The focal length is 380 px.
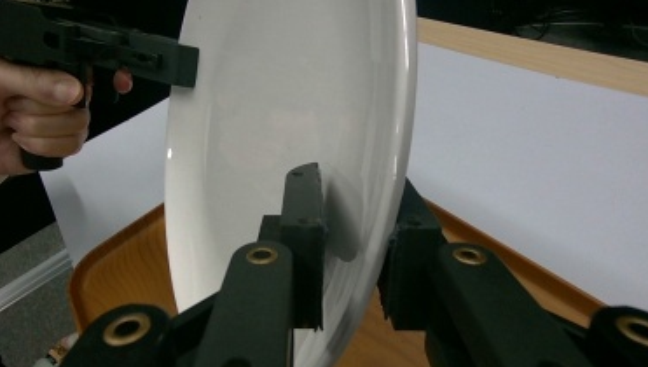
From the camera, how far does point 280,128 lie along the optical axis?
15.4 cm

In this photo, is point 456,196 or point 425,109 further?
point 425,109

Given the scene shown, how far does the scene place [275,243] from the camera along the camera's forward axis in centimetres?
7.1

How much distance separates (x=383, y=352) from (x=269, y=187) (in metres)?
0.144

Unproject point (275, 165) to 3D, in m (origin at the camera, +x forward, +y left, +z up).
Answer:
(0.157, 0.020, 0.008)

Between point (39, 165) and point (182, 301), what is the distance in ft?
0.524

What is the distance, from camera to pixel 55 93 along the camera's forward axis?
21.8cm

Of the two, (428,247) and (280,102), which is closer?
(428,247)

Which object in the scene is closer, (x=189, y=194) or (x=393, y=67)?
(x=393, y=67)

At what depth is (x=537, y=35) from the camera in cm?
171.2

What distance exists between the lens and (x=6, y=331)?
1199 millimetres

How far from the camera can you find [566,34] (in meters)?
1.692

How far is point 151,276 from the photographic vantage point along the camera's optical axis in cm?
32.0

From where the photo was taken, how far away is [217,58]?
0.680 feet

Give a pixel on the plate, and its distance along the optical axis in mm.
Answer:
[290, 96], 144 mm

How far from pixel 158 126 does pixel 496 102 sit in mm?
417

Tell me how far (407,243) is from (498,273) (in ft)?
0.053

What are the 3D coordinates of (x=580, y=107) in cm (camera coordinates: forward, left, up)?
(36.8, -24.5, 7.3)
